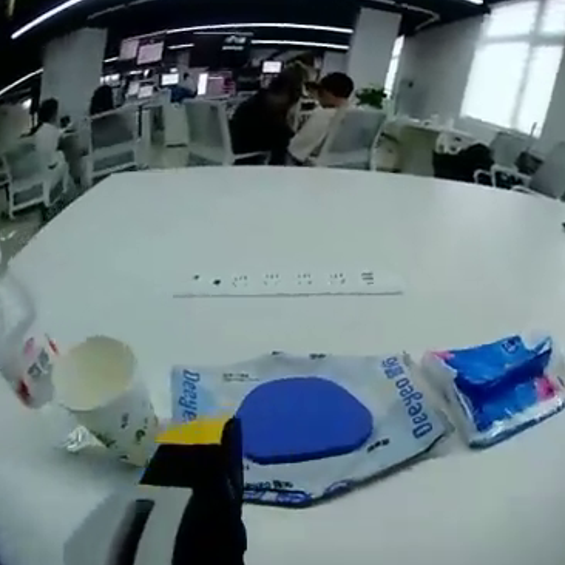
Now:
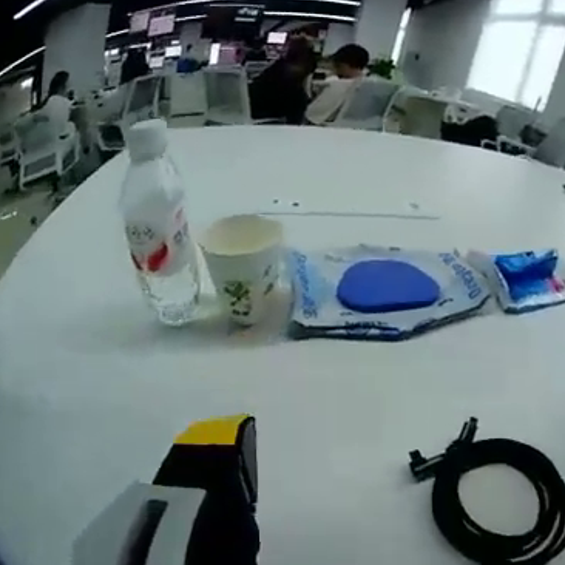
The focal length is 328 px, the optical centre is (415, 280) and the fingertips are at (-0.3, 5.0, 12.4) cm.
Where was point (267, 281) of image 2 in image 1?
[132, 429]
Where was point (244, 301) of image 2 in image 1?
[115, 448]
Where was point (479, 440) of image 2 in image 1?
out of view
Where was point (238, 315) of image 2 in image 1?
[119, 457]
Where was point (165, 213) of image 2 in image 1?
[14, 347]
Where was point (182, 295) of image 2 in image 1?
[66, 425]
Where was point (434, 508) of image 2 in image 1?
out of view
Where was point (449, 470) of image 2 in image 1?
out of view
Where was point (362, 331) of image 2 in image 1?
[253, 495]
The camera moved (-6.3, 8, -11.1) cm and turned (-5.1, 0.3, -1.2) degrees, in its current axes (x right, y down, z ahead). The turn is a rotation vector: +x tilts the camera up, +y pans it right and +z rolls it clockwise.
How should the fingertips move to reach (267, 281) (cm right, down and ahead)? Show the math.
Match in image 1: (132, 429)
Lens distortion: too large to triangulate
Depth by eye ≈ 25.2 cm
Right of the camera ≈ -12.2 cm
Down from the camera ≈ 0.1 cm
Offset = (right, down, depth) - fingertips = (-12.2, 0.1, 25.2) - (-0.3, 5.0, 12.4) = (-11.9, -4.9, 12.8) cm
Between the fingers? no
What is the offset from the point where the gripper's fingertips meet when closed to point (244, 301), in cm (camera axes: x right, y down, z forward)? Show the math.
Match in image 1: (115, 448)
Lens distortion: too large to triangulate
Depth by eye ≈ 24.6 cm
Right of the camera ≈ -14.2 cm
Down from the camera ≈ 1.7 cm
Offset = (right, down, depth) - fingertips = (-14.2, 1.7, 24.6) - (-0.3, 5.0, 12.4) = (-13.9, -3.3, 12.2) cm
Between the fingers? no
